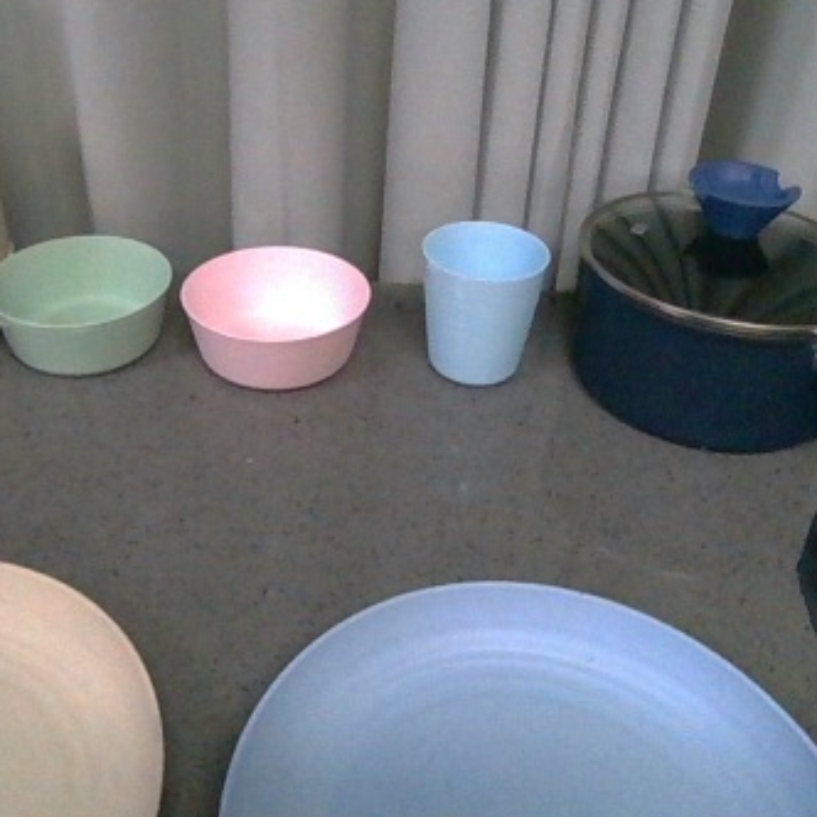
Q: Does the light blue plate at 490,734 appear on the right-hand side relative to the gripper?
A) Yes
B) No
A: A) Yes
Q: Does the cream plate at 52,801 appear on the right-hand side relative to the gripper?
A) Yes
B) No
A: B) No
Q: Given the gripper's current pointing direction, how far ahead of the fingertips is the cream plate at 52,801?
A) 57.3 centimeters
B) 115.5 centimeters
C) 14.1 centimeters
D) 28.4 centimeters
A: C) 14.1 centimeters
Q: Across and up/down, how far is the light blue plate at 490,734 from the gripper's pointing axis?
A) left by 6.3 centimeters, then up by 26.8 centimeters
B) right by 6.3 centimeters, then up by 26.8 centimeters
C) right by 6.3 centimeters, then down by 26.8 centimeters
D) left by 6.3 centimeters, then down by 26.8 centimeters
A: C) right by 6.3 centimeters, then down by 26.8 centimeters
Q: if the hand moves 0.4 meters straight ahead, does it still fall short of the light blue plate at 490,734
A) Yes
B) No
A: B) No
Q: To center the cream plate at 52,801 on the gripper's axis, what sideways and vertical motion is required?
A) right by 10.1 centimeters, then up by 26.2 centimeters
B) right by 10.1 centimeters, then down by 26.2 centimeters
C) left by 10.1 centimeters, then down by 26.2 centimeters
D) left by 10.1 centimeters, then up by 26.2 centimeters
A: C) left by 10.1 centimeters, then down by 26.2 centimeters
